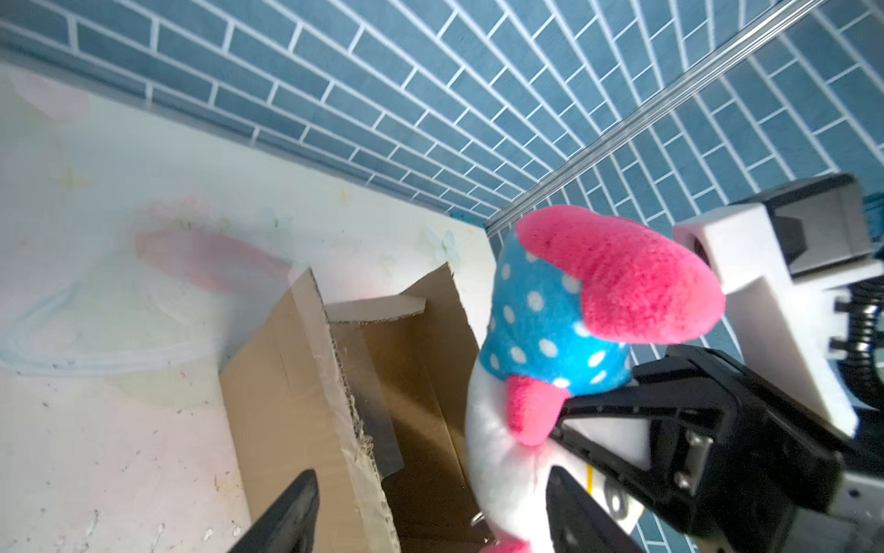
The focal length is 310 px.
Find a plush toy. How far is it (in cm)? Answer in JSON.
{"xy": [600, 286], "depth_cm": 11.7}
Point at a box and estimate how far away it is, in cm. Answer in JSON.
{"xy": [345, 383], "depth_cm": 17.9}
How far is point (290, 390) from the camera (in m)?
0.222
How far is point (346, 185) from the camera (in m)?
0.576
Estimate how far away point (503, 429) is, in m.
0.162
